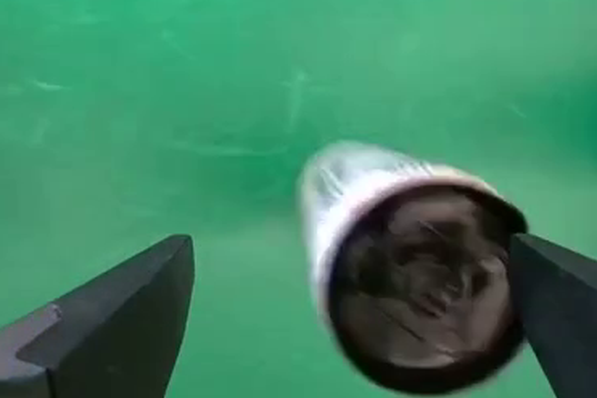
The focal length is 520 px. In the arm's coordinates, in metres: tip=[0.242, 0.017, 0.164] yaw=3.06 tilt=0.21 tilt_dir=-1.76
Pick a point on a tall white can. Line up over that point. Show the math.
Tall white can: pixel (414, 281)
Where the gripper would land: (328, 165)
Gap right in the picture ≈ 0.014 m
Gap up in the picture ≈ -0.008 m
Picture right, in the arm's axes = (cos(yaw), sin(yaw)) = (cos(3.06), sin(3.06)) = (-0.997, 0.082)
Picture up, in the arm's axes = (-sin(yaw), cos(yaw)) = (-0.082, -0.997)
Move = gap right × picture right + gap up × picture up = 0.014 × (-0.997, 0.082) + (-0.008) × (-0.082, -0.997) = (-0.013, 0.009) m
Goal = tip + move = (0.242, 0.017) + (-0.013, 0.009) = (0.229, 0.026) m
Distance to move = √((-0.013)² + 0.009²) = 0.016 m
Already lined up (within 0.02 m)? 0.016 < 0.02, so yes
